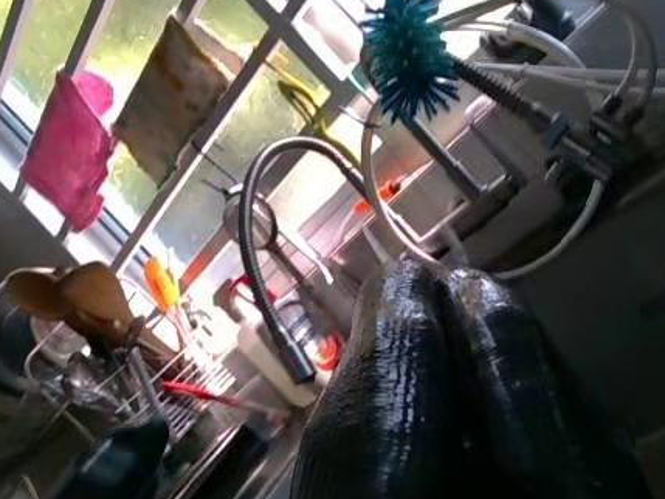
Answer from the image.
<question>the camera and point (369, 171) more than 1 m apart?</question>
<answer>no</answer>
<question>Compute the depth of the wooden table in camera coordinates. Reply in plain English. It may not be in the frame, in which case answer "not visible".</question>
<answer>not visible</answer>
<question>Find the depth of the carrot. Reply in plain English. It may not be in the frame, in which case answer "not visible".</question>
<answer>not visible</answer>
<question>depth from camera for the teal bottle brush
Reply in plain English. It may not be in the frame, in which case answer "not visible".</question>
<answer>It's roughly 0.422 m from the lens.</answer>
